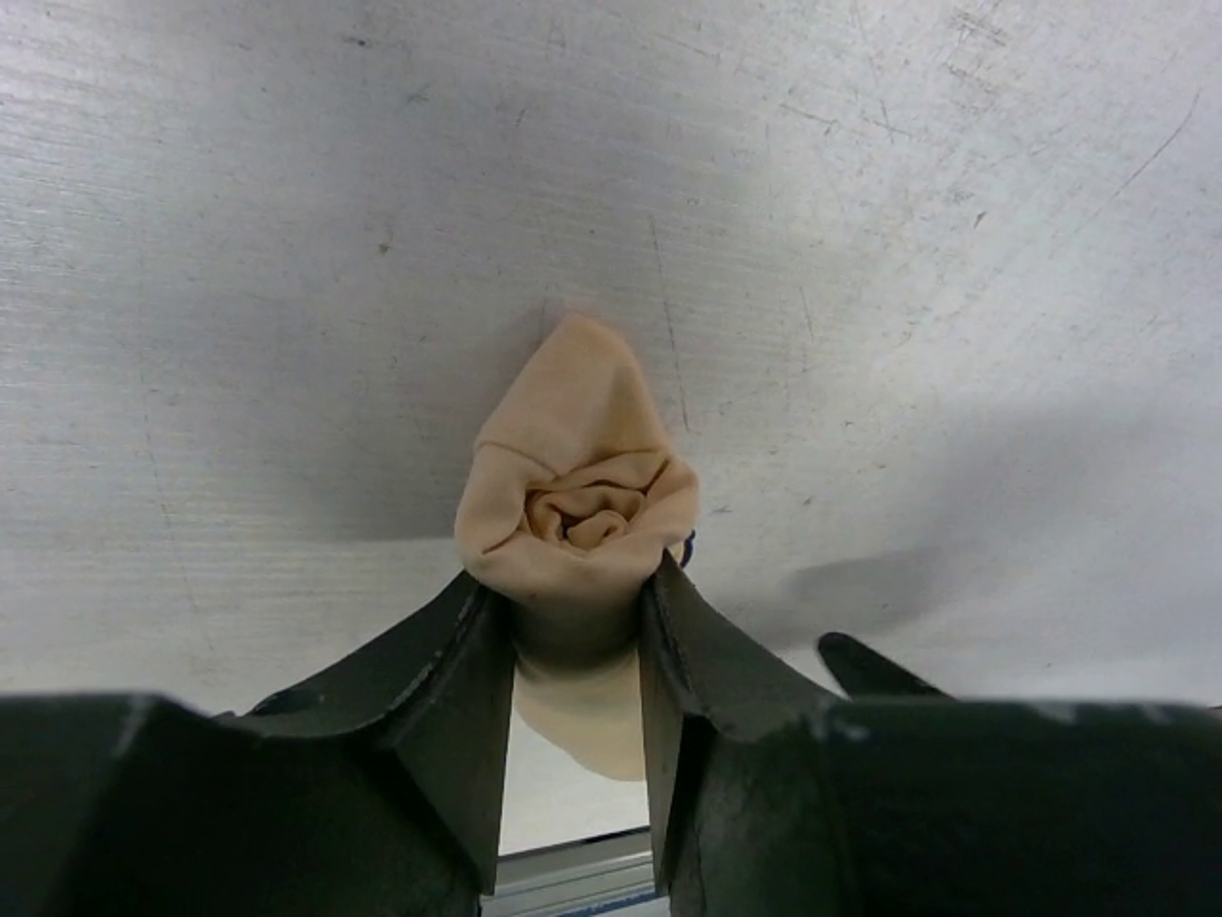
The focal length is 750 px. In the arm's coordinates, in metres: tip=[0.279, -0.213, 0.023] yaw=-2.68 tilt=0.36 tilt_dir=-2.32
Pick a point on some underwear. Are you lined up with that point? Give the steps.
Underwear: pixel (579, 507)
Spot straight below the gripper: (581, 553)
Offset right in the image: about -0.001 m
Offset up in the image: about 0.018 m
Image right, in the arm's axes = (cos(yaw), sin(yaw)) = (cos(-2.68), sin(-2.68)) = (-0.895, -0.445)
Image up, in the arm's axes = (-sin(yaw), cos(yaw)) = (0.445, -0.895)
Move = offset right * image right + offset up * image up = -0.001 * (-0.895, -0.445) + 0.018 * (0.445, -0.895) = (0.009, -0.016) m
Goal = tip + move = (0.279, -0.213) + (0.009, -0.016) = (0.288, -0.229) m
Distance to move = sqrt(0.009^2 + (-0.016)^2) = 0.018 m
Lined up (within 0.02 m)? 0.018 < 0.02, so yes
